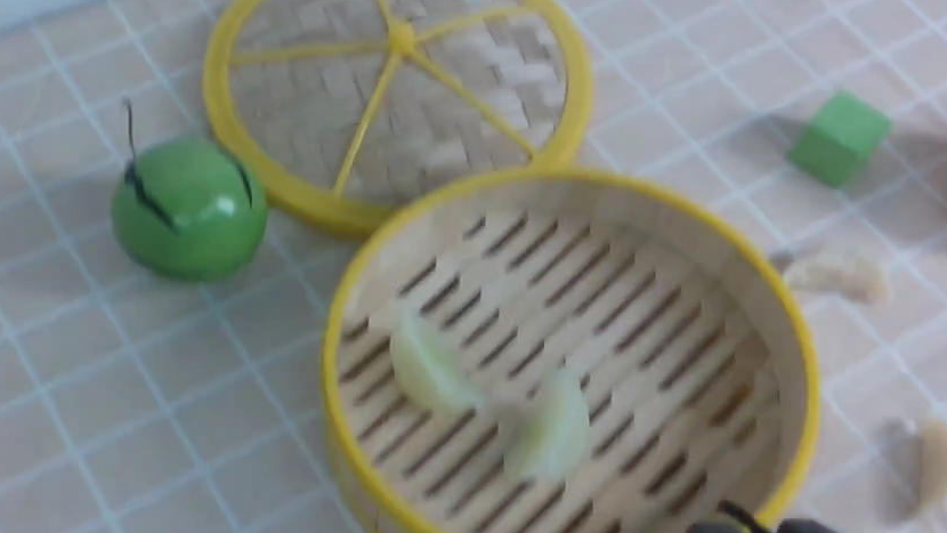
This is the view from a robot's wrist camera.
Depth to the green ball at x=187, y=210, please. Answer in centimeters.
48.9
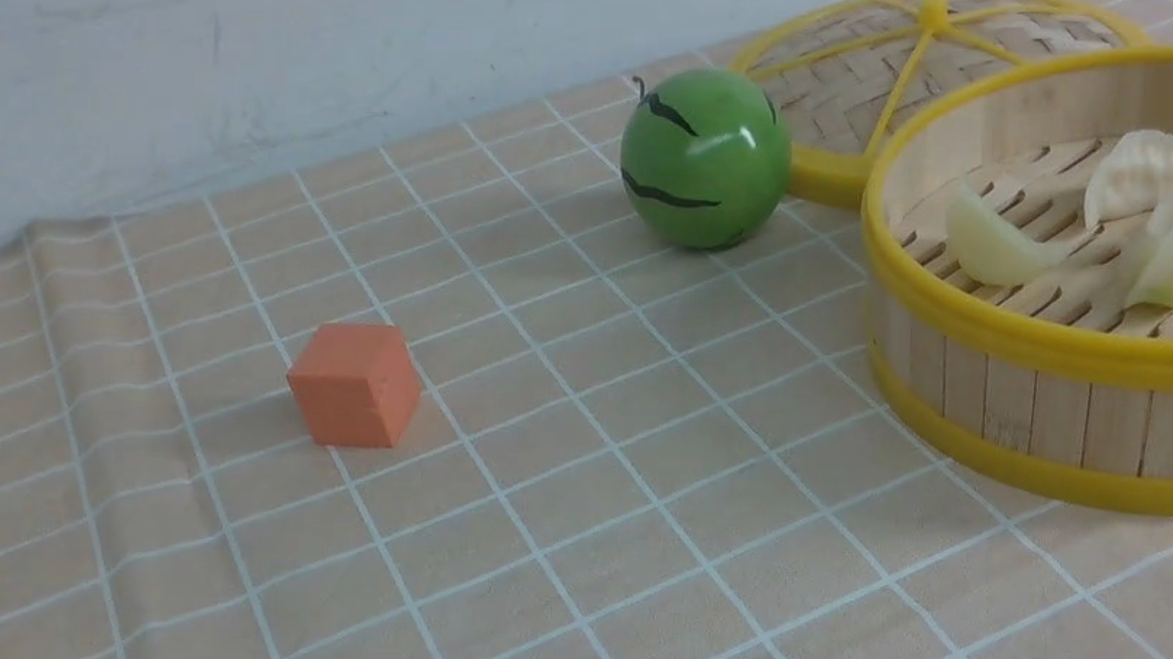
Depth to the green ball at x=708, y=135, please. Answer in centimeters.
55.8
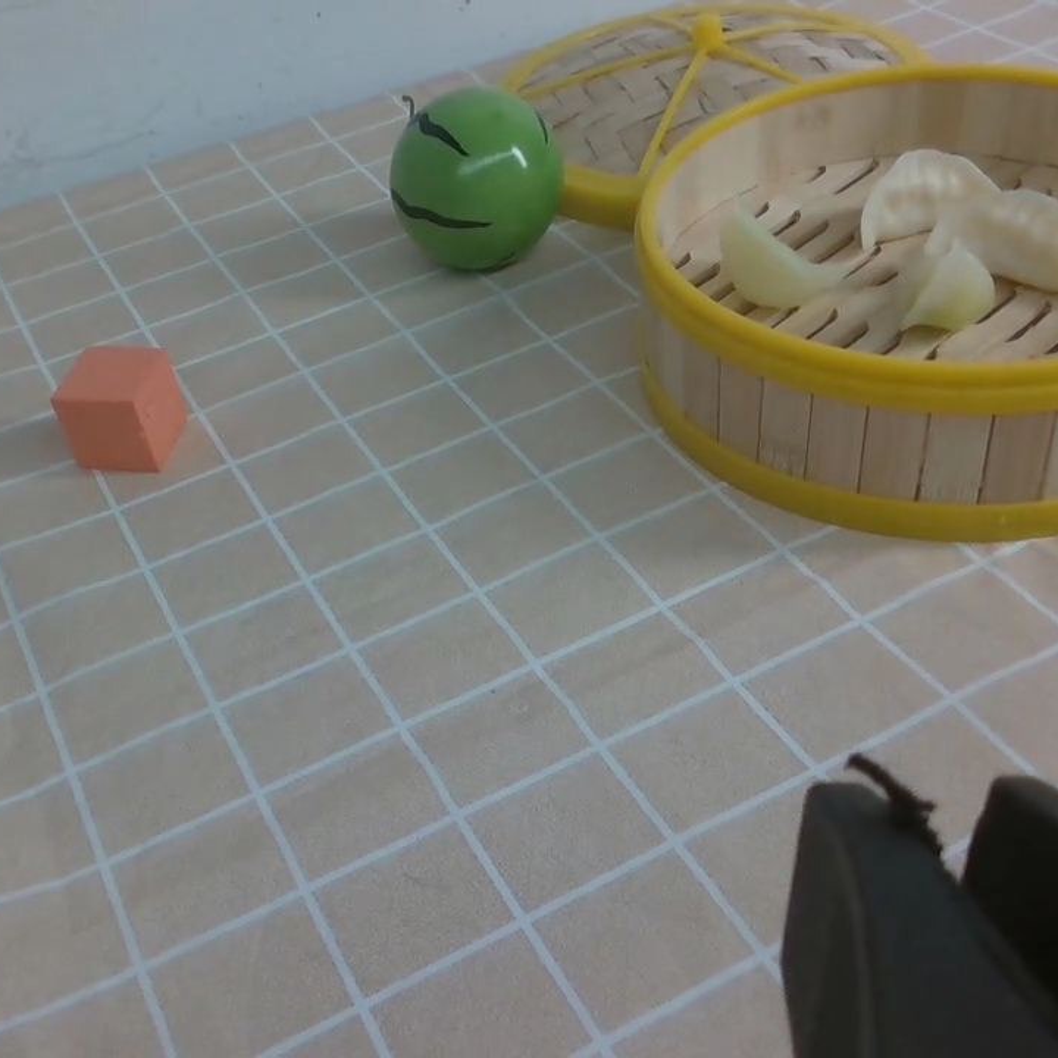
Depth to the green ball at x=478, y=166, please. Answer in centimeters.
55.7
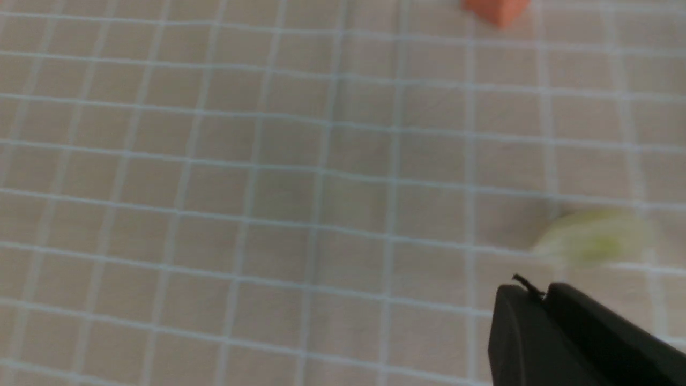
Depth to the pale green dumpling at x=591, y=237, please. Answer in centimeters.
28.5
